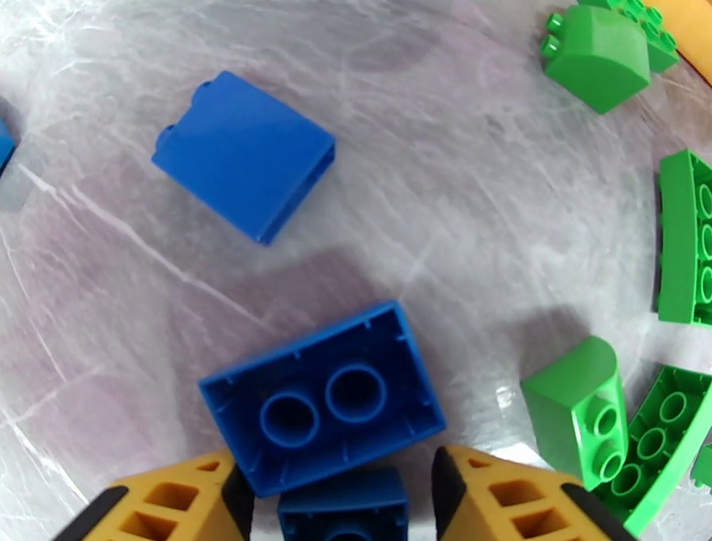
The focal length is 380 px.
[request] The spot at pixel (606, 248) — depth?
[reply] 102 millimetres.
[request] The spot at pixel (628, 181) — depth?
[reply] 103 millimetres.
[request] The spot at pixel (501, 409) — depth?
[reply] 101 millimetres.
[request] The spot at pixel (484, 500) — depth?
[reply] 61 millimetres.
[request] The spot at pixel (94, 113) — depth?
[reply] 97 millimetres.
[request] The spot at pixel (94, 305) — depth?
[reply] 97 millimetres.
